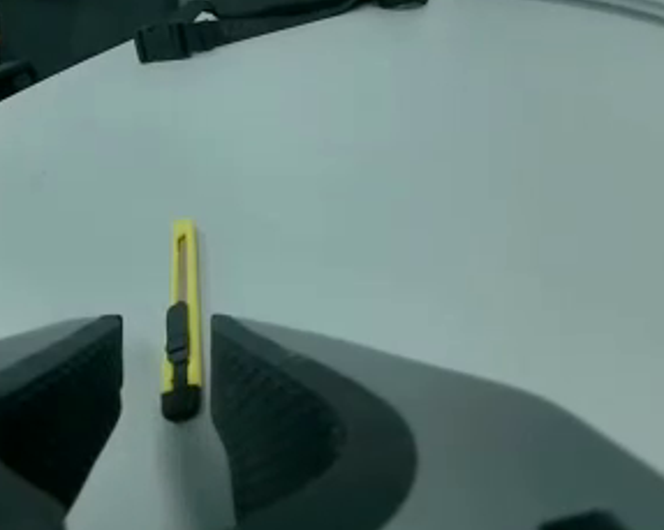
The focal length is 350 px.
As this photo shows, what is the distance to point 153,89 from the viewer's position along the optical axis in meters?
0.288

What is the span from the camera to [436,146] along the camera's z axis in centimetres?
23.1

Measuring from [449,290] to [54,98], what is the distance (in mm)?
417

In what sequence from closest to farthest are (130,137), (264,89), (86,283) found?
(86,283), (130,137), (264,89)

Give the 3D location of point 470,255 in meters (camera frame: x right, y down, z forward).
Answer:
(0.065, -0.002, 0.178)

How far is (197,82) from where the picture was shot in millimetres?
298

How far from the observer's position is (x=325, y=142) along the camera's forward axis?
233 mm

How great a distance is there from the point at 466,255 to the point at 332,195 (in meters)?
0.075

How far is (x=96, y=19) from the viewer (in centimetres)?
60.7

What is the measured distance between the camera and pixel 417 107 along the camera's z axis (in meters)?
0.263

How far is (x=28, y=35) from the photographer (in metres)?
0.534

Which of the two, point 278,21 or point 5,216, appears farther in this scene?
point 278,21

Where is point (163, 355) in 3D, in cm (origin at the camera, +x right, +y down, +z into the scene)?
(-6.8, 4.2, 14.2)

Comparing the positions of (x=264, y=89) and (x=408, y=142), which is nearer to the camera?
(x=408, y=142)

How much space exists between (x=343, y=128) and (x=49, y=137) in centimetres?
25.9

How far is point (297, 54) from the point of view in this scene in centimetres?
34.0
